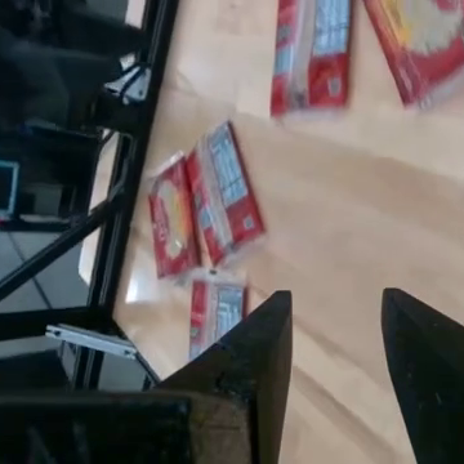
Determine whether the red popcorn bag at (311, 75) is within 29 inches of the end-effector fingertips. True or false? true
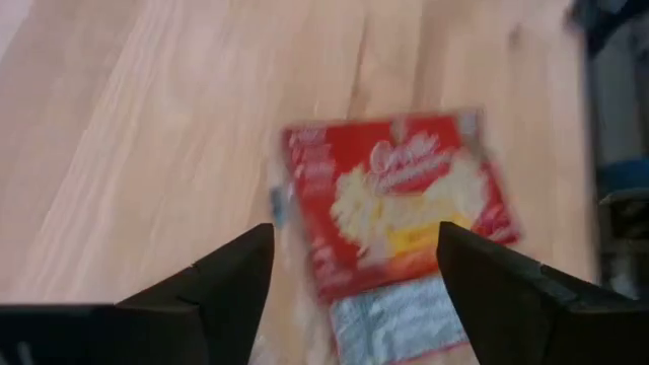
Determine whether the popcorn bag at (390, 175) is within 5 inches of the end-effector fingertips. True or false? true
